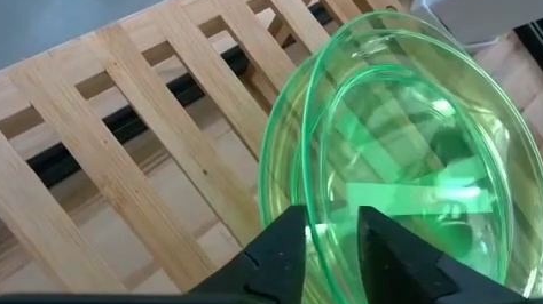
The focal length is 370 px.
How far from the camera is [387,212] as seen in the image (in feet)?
0.519

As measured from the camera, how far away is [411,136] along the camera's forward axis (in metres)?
0.175

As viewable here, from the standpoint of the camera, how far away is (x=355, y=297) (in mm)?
125

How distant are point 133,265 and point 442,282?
10.41 inches

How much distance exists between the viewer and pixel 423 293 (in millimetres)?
59

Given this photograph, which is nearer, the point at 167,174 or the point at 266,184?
the point at 266,184

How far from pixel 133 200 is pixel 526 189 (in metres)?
0.191

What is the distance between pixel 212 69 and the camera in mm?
152

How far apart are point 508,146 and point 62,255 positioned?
0.675 ft

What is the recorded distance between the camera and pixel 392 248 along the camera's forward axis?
7.4cm

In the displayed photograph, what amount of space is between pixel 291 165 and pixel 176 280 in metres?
0.056

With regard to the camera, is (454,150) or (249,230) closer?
(249,230)

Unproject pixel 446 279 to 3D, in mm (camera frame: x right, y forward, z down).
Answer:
(30, 61, 22)

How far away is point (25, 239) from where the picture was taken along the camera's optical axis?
120mm

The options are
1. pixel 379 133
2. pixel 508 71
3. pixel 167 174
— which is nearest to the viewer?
pixel 379 133

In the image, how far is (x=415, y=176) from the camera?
6.71 inches

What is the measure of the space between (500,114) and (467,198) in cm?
4.9

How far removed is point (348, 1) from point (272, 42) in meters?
0.054

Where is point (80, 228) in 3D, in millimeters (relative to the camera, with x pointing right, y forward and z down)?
(-137, 278, 55)

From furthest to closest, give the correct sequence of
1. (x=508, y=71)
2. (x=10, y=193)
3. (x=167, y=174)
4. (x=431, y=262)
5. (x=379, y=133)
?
(x=508, y=71) > (x=167, y=174) > (x=379, y=133) > (x=10, y=193) > (x=431, y=262)

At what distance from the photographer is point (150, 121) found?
140 mm

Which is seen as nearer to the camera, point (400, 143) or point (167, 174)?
point (400, 143)

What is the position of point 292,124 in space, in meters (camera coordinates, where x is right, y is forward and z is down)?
(0.008, 0.142, -0.011)
